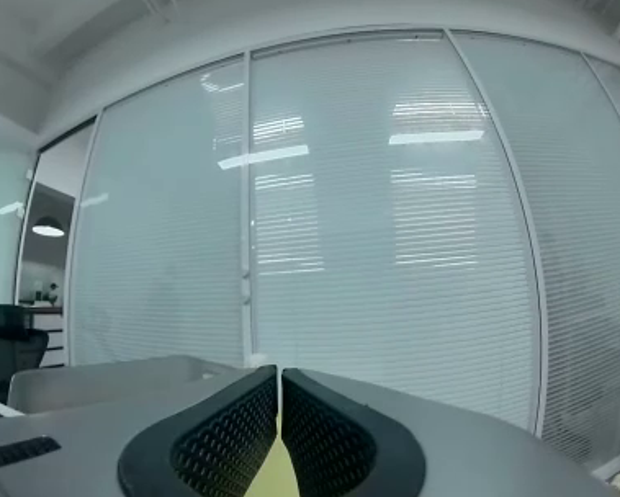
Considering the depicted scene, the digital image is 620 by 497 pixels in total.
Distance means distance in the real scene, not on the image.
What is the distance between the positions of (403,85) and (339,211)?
0.685 metres

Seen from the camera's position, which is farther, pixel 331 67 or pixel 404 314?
pixel 331 67

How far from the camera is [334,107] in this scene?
0.995m

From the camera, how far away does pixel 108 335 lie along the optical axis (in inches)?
36.02

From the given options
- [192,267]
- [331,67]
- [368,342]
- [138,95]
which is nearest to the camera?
[368,342]

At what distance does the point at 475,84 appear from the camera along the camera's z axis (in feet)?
3.074

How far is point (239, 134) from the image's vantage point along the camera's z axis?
1.015 meters

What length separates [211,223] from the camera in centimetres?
95.5

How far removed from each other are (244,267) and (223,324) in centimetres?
23.7

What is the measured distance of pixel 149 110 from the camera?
1115mm

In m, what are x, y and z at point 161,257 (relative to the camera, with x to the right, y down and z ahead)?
(-0.643, 0.042, 0.952)

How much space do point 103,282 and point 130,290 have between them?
19.3cm

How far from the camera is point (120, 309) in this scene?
93.2cm

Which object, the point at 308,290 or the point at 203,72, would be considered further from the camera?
the point at 203,72

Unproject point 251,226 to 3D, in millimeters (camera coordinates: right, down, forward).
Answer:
(-228, -86, 937)

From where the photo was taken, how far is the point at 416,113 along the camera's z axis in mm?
948

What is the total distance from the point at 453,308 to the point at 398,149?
628 millimetres

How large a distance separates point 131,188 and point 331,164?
3.229ft

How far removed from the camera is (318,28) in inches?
43.19

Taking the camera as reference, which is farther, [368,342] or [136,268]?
[136,268]

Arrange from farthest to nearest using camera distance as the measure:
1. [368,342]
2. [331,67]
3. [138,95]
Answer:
[138,95]
[331,67]
[368,342]

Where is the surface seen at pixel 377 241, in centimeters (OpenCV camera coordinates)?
(24.1, -2.6, 87.8)

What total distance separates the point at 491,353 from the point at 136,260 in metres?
1.491
